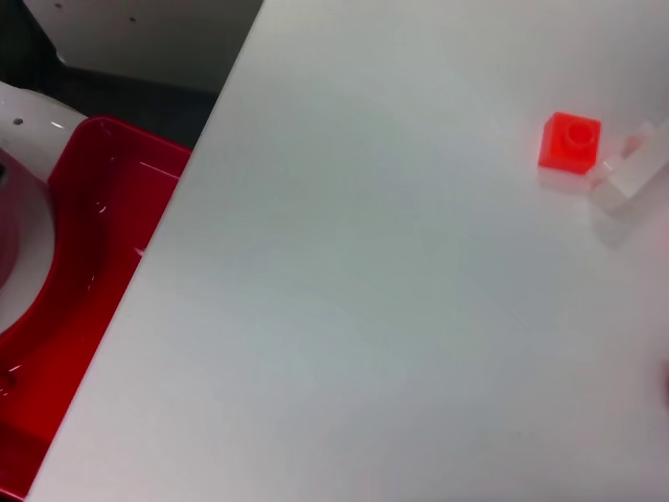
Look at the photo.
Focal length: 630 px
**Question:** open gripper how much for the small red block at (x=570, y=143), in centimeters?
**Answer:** about 1.7cm

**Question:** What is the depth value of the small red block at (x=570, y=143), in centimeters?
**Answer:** about 19.8cm

